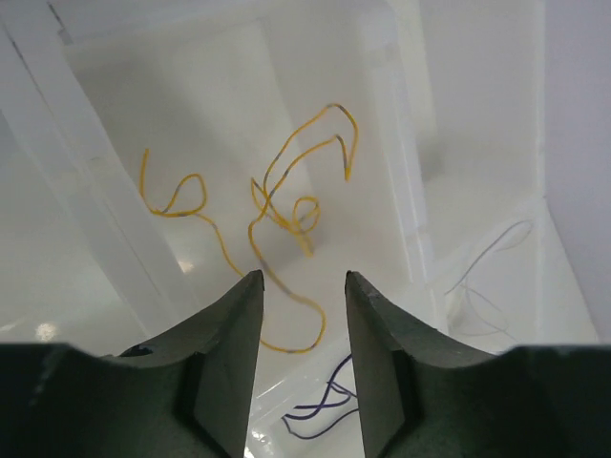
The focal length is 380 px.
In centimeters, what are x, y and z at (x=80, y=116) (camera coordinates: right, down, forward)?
(-6.7, -3.5, 10.9)

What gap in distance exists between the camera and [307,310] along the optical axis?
8.19 inches

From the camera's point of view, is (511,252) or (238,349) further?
(511,252)

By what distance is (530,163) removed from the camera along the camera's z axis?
0.795 ft

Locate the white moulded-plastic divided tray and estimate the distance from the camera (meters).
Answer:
(401,142), 0.174 meters

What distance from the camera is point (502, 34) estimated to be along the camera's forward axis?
220 mm

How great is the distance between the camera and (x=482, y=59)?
0.236m

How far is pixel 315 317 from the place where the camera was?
0.659ft

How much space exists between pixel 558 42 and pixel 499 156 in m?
0.089

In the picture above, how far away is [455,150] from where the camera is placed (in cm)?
28.4

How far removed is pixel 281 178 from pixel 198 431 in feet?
0.589

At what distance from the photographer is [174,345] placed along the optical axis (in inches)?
2.98

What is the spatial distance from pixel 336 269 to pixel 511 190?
0.131 m

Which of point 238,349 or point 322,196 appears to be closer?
point 238,349

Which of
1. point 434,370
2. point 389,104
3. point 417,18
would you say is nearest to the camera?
point 434,370

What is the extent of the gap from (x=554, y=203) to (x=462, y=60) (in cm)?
24.2

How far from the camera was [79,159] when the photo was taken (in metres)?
0.111

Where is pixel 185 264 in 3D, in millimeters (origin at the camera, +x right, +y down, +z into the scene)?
(-71, 17, 216)

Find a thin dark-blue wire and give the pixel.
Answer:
(319, 410)
